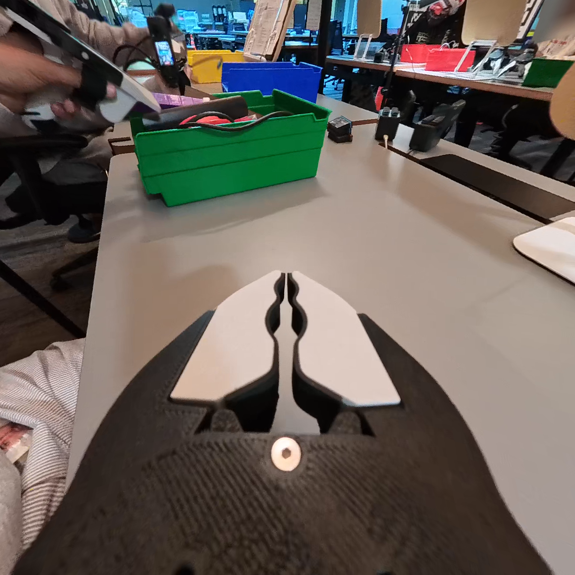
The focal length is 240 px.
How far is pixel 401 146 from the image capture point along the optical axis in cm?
57.2

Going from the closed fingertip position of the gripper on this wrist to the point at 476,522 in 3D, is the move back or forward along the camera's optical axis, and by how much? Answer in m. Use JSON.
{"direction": "back", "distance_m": 0.103}

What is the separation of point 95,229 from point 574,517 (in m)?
1.799

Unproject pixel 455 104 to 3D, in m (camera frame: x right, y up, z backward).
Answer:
(0.330, 0.359, -0.475)

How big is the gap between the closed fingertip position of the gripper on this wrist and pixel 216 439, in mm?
102

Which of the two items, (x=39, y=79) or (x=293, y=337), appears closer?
(x=293, y=337)

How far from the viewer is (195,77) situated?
3.749ft

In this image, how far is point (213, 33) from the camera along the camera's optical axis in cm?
430.4

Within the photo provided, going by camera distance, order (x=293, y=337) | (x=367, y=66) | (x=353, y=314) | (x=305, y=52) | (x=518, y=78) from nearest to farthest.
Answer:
(x=353, y=314) < (x=293, y=337) < (x=518, y=78) < (x=367, y=66) < (x=305, y=52)

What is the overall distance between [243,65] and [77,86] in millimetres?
729

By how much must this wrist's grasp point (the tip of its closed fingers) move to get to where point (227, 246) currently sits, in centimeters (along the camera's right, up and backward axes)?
(-7.6, 4.4, -16.1)

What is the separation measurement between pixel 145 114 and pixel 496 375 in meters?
0.522

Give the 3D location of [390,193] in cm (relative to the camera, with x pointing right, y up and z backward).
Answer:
(17.6, 16.2, -41.3)

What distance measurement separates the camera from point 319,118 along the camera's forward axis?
1.306 ft

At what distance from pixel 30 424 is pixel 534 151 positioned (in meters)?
3.841

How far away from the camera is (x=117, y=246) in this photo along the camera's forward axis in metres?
0.305

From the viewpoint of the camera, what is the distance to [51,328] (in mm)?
1027

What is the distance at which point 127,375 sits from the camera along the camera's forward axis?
0.192 m

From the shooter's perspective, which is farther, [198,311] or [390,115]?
[390,115]

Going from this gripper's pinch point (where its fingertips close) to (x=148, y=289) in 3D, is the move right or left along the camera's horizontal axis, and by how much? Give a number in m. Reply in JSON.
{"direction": "left", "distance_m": 0.147}

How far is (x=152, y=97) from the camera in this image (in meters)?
0.324

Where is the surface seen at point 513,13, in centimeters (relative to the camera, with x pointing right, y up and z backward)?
(114.2, 138.6, -121.9)

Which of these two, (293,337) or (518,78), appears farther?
(518,78)

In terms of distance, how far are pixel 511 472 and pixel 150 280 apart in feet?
1.106

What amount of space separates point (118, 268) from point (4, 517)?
0.211 meters

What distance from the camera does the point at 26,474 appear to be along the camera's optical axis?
0.636ft

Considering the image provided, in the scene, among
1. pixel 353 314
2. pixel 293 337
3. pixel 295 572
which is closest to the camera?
pixel 295 572
